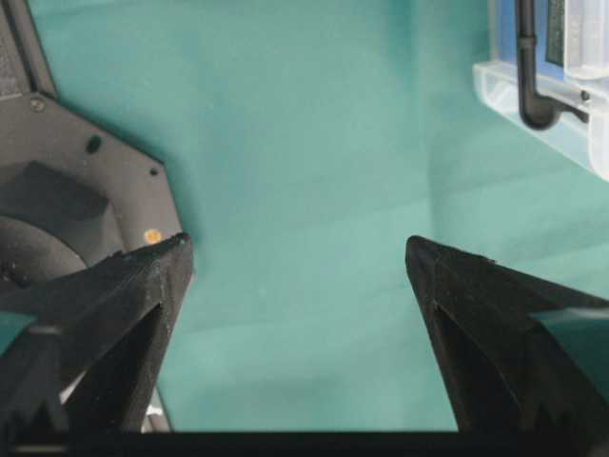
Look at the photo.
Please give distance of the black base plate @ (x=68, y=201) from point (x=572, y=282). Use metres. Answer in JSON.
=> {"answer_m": 0.397}
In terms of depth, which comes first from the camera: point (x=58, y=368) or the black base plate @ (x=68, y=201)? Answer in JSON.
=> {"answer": "point (x=58, y=368)"}
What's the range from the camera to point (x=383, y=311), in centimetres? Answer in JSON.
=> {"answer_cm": 48.4}
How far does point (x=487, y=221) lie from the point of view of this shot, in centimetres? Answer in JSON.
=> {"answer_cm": 46.3}
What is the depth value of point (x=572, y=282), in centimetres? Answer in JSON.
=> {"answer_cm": 49.8}
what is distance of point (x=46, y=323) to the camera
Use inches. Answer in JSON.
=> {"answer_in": 3.9}
